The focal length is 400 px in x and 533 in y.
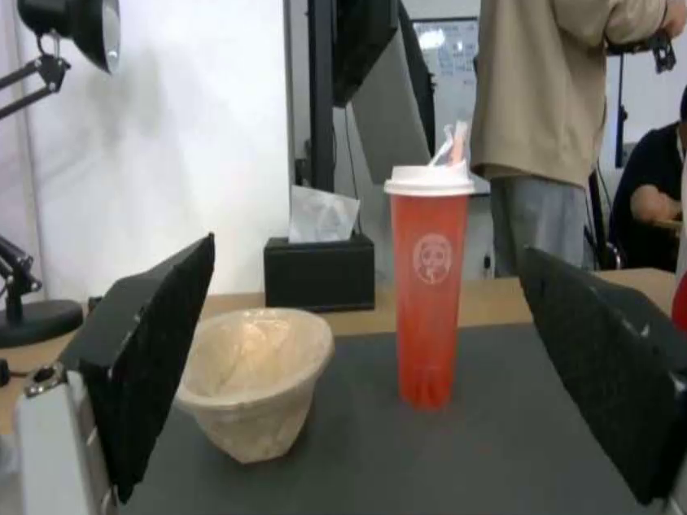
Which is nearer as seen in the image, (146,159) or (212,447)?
(212,447)

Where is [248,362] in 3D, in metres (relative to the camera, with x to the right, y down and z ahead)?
(-0.107, 0.089, 0.439)

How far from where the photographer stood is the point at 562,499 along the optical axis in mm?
300

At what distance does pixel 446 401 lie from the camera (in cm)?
41.7

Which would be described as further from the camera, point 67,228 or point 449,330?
point 67,228

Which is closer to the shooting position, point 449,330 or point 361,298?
point 449,330

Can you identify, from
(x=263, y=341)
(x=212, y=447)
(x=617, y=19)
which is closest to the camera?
(x=212, y=447)

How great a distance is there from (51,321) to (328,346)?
21.61 inches

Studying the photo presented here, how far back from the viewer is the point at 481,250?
2.961 meters

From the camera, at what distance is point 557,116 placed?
45.03 inches

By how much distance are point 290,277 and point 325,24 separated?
19.82 inches

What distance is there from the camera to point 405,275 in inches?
15.60

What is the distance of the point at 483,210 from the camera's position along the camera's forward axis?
2939mm

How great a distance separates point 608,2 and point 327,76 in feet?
2.481

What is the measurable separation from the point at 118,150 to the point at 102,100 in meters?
0.081

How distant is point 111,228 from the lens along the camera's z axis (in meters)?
0.829

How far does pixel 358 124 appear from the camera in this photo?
2106 mm

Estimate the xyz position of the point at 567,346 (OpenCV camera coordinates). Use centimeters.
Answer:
(5.8, 1.7, 10.2)

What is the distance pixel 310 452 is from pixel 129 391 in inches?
11.81

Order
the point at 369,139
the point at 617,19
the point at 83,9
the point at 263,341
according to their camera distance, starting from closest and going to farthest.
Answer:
the point at 263,341 → the point at 83,9 → the point at 617,19 → the point at 369,139

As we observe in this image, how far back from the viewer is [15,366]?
55.1 cm

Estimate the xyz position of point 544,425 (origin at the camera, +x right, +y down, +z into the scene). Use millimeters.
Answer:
(195, 122, 383)

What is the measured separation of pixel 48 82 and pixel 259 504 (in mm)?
648
